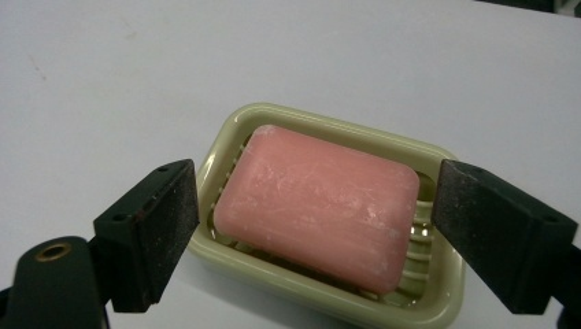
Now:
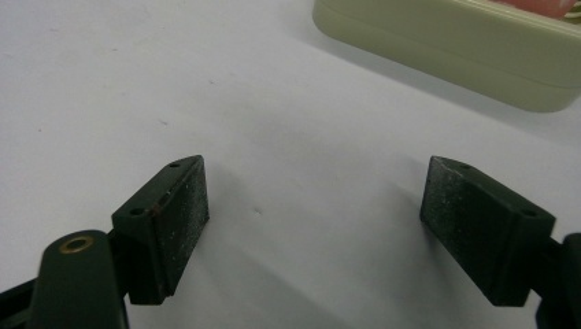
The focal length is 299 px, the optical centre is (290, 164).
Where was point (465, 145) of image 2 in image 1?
out of view
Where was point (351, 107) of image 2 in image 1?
out of view
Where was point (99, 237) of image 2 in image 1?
on the gripper
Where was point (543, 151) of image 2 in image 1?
out of view
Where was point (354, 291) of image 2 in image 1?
out of view
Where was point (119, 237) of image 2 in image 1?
on the gripper
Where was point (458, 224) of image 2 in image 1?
on the gripper
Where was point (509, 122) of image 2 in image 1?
out of view
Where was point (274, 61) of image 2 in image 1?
[159, 314]
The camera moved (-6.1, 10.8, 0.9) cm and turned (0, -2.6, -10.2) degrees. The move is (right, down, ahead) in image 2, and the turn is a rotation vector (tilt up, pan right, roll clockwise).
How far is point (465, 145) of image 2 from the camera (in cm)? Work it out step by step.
Match in image 1: out of view, so can't triangulate
Depth by eye ≈ 11.5 cm
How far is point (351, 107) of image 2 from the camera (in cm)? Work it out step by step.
Match in image 1: out of view, so can't triangulate
Depth by eye ≈ 12.4 cm
